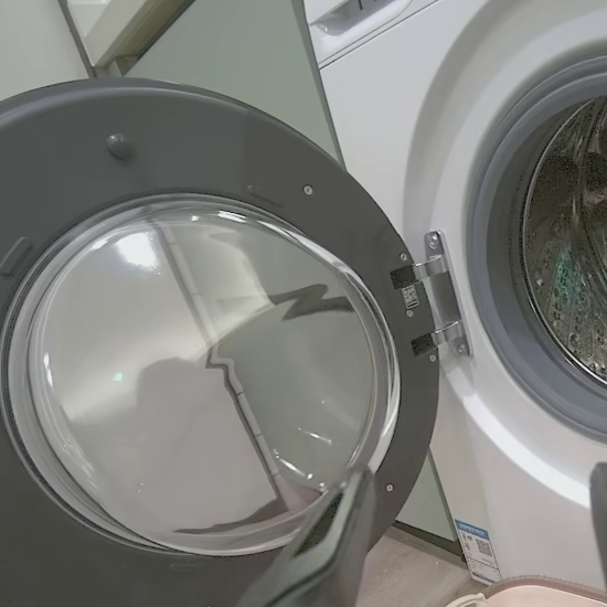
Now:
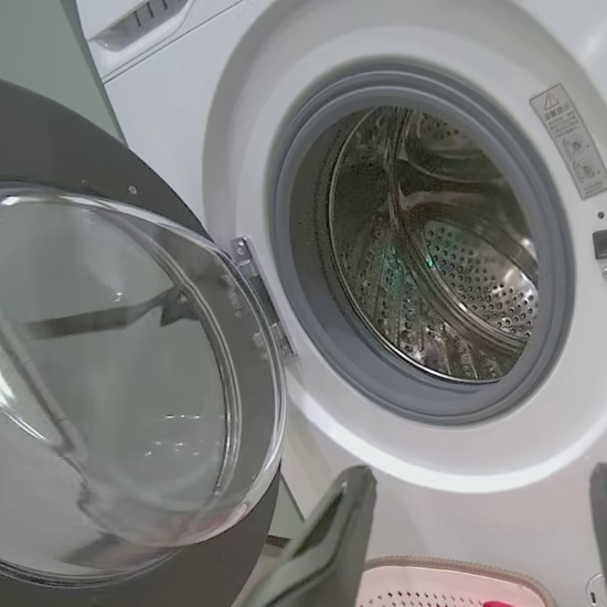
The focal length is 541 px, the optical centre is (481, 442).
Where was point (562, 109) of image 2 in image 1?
out of view
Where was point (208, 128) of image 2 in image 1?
[420, 116]
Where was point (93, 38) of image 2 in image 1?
[314, 21]
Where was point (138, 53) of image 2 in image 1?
[358, 37]
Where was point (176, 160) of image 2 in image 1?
[379, 150]
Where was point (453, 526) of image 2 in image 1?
out of view
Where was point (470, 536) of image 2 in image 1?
out of view
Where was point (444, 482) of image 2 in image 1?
out of view
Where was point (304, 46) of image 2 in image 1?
[539, 27]
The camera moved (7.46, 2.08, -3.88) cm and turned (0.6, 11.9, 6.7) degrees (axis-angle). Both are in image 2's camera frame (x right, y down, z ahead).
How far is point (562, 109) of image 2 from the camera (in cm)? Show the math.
Match in image 1: out of view, so can't triangulate
Depth by eye ≈ 40.5 cm
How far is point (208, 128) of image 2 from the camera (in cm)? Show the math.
Match in image 1: (420, 116)
Lens distortion: too large to triangulate
Depth by eye ≈ 53.3 cm
